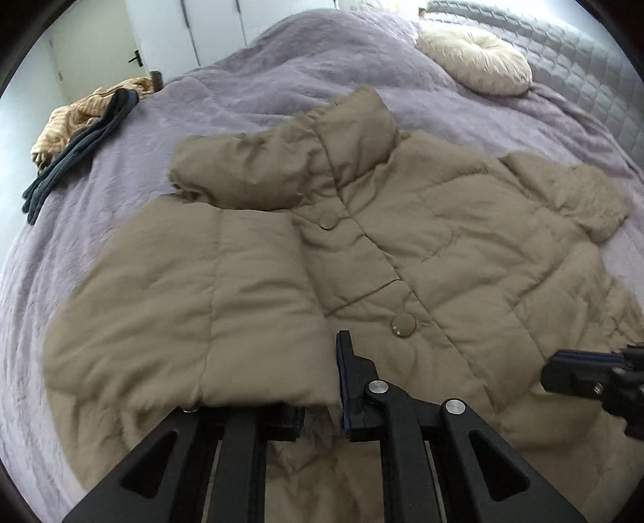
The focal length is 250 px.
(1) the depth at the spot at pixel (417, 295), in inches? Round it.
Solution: 6 inches.
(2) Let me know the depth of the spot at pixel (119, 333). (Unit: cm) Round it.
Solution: 8 centimetres.
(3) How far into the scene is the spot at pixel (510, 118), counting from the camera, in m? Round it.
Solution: 0.38 metres.
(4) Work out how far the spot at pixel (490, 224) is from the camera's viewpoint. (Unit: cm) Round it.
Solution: 18 centimetres.
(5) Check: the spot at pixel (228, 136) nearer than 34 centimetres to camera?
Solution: Yes.
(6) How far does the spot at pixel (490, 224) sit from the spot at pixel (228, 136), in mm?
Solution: 249 millimetres.
